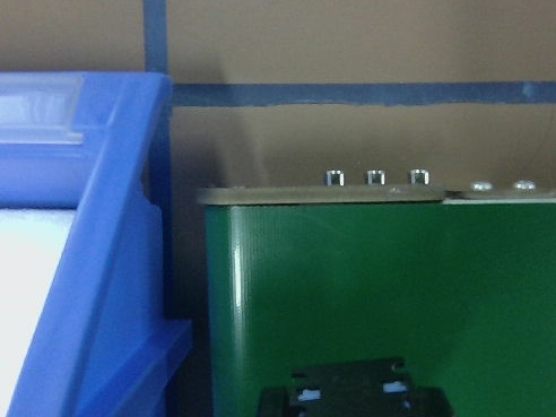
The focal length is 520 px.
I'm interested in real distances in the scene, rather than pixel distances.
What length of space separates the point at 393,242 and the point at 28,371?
10.9cm

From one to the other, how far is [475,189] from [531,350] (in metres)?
0.087

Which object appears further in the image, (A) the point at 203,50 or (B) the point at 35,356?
(A) the point at 203,50

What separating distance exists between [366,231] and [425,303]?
31 mm

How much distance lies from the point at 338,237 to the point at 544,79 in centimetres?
13.7

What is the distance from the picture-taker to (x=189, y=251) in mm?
245

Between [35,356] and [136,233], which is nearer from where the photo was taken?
[35,356]

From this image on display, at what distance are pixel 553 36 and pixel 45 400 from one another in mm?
241

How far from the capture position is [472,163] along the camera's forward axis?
23.7cm

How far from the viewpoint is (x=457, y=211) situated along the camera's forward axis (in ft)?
0.545

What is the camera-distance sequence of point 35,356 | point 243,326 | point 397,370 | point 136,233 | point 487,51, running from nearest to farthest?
point 35,356
point 397,370
point 243,326
point 136,233
point 487,51

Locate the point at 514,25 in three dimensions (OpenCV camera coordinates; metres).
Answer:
(0.106, -0.082, 0.232)

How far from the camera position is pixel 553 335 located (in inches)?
6.63

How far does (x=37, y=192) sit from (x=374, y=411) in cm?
15.1

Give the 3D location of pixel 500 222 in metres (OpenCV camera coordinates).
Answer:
(0.072, 0.004, 0.166)

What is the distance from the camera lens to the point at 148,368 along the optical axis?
0.586ft

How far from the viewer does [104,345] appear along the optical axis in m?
0.163

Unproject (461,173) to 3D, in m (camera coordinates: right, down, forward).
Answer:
(0.084, -0.016, 0.237)

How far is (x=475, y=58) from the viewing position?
0.234 m

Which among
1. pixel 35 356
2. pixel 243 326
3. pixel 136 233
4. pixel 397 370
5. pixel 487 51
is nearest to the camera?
pixel 35 356

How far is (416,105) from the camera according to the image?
23.6 cm

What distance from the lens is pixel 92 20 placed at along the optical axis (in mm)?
242
